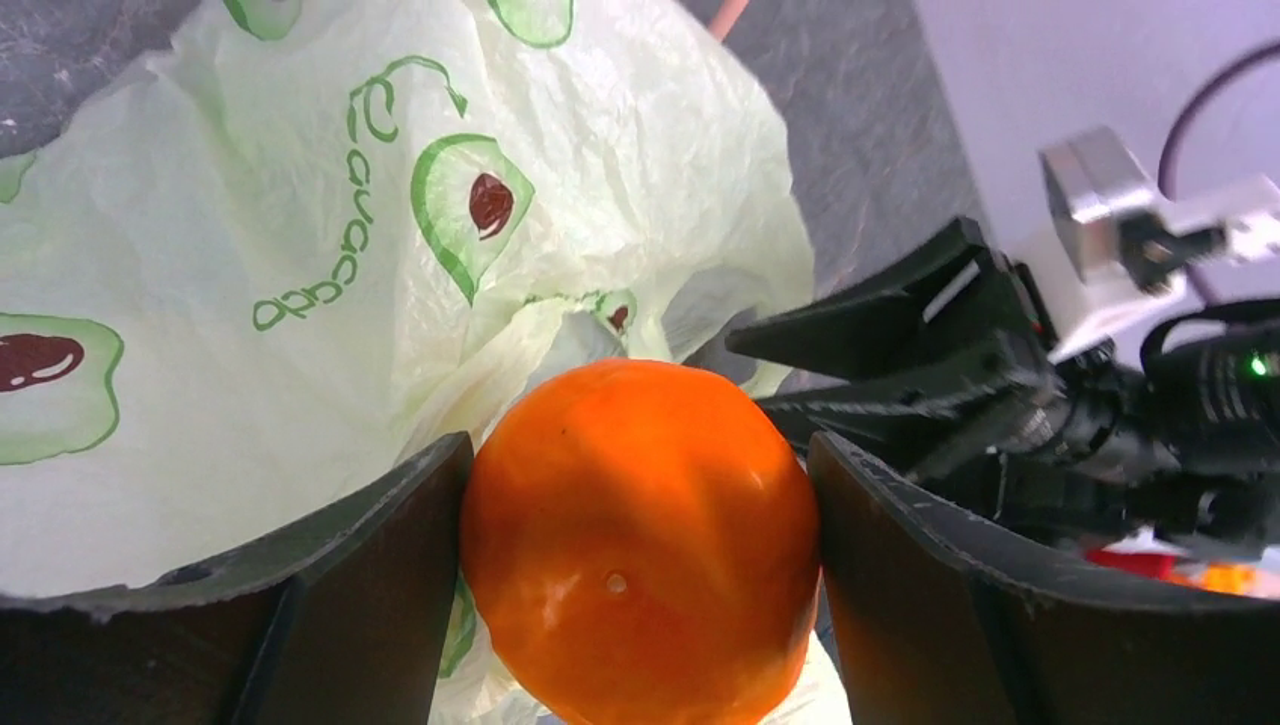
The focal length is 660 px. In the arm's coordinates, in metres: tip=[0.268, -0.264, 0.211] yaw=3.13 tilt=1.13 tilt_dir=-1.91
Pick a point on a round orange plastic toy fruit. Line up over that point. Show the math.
Round orange plastic toy fruit: at (642, 506)
Spot straight below the gripper: (641, 445)
Error right in the picture: about -0.020 m
Error up in the picture: about -0.012 m
Picture right, in the arm's axes = (cos(yaw), sin(yaw)) = (cos(3.13), sin(3.13)) = (-1.000, 0.012)
Picture up, in the arm's axes = (-sin(yaw), cos(yaw)) = (-0.012, -1.000)
Move = error right * picture right + error up * picture up = -0.020 * (-1.000, 0.012) + (-0.012) * (-0.012, -1.000) = (0.020, 0.012) m
New position = tip + move = (0.268, -0.264) + (0.020, 0.012) = (0.288, -0.252) m
Length of the move = sqrt(0.020^2 + 0.012^2) = 0.023 m
Lined up before the move (within 0.02 m)? 0.023 >= 0.02, so no
